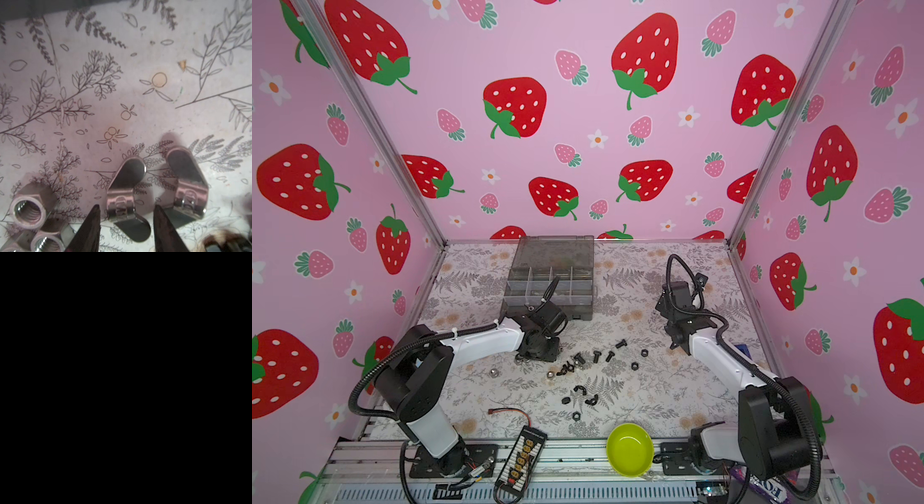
Q1. Vertically, in the gripper's view, how far is the shiny silver winged nut at x=123, y=196 from the jaws' center line, in m?
A1. About 0.015 metres up.

Q2. Need the left-right offset of the shiny silver winged nut at x=123, y=196 wrt the fingertips. Measure in m.
A2. 0.002 metres left, approximately.

